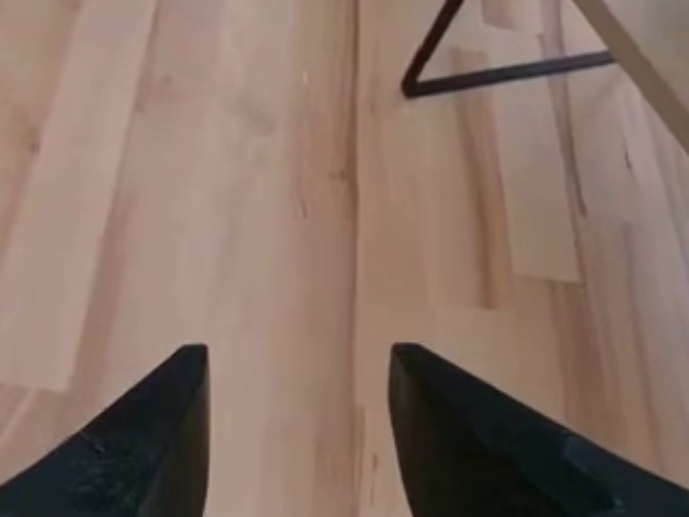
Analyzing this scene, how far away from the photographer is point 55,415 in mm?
311

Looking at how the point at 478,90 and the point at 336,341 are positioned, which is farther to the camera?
the point at 478,90

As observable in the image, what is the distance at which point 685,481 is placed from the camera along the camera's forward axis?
392 millimetres

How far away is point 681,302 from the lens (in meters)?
0.450

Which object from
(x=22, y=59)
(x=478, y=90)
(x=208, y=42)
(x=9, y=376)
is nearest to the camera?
(x=9, y=376)

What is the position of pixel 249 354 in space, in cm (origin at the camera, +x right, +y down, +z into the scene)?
(-4.9, 4.8, 35.4)

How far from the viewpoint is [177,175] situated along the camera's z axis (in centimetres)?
39.3

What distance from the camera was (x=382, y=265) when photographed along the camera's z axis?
403mm

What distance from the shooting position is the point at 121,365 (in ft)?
1.088

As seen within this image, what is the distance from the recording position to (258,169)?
41.1 cm

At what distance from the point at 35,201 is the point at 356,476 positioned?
0.713ft

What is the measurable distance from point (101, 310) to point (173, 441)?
0.952 feet

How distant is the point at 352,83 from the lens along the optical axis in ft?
1.524

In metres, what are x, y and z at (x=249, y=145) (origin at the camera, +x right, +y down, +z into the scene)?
(-0.057, -0.068, 0.417)

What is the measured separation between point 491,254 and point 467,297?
3.5cm

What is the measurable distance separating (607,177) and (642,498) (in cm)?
44.7

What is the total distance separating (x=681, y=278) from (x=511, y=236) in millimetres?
108

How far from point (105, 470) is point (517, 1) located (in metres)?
0.552

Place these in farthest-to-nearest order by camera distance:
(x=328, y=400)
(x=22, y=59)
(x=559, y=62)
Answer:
(x=559, y=62) > (x=22, y=59) > (x=328, y=400)

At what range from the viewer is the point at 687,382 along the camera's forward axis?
1.384ft

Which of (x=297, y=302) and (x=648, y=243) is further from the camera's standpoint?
(x=648, y=243)

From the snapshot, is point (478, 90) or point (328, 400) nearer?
point (328, 400)

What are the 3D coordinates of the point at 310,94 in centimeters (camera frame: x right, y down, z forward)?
(-2.3, -10.4, 45.0)
